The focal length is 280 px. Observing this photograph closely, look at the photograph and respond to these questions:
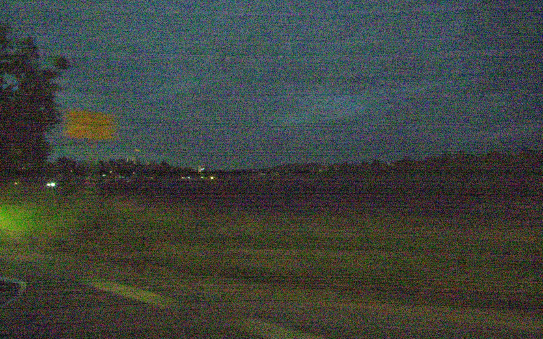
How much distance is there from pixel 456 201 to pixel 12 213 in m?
21.0

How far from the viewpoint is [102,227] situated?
5.38 meters

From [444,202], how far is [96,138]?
61.1 ft

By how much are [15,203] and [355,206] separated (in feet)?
51.2

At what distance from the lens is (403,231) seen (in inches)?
387

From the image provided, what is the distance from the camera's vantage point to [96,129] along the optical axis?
647 cm

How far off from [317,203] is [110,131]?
15.5m

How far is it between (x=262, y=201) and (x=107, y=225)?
1856 cm

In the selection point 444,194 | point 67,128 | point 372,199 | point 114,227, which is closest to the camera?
point 114,227

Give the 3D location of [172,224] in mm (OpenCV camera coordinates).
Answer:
(-1978, 953, 5524)

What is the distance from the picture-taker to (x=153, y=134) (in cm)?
710

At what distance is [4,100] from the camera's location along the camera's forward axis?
46.1 ft

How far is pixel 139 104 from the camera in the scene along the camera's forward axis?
7.01 meters

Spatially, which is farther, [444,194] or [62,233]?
[444,194]

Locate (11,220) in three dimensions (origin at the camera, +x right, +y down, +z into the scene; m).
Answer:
(-6.21, 1.05, 6.63)

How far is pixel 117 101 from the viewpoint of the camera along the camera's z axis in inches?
259

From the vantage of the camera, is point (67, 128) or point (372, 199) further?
point (372, 199)

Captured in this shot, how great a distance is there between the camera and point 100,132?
652 cm

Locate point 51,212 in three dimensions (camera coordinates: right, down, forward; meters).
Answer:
(-5.17, 0.84, 6.51)

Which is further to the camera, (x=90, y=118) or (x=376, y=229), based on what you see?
(x=376, y=229)

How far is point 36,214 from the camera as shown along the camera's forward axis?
609 centimetres

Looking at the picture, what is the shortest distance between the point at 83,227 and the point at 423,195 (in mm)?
24529

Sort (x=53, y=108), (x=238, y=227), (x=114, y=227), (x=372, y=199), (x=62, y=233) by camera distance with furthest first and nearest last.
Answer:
(x=372, y=199)
(x=53, y=108)
(x=238, y=227)
(x=62, y=233)
(x=114, y=227)
